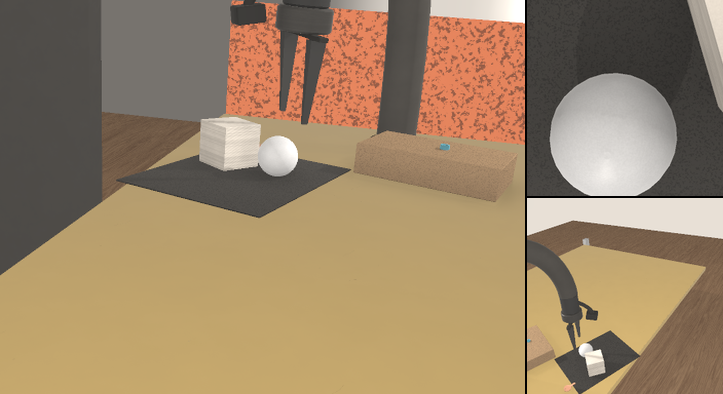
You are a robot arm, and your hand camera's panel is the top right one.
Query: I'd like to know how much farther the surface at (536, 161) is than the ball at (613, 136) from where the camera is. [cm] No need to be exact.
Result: 6 centimeters.
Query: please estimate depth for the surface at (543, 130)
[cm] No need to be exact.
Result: 21 centimeters.
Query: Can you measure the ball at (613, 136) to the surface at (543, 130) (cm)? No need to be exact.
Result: 7 centimeters.
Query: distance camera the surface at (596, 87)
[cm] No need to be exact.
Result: 16 centimeters.
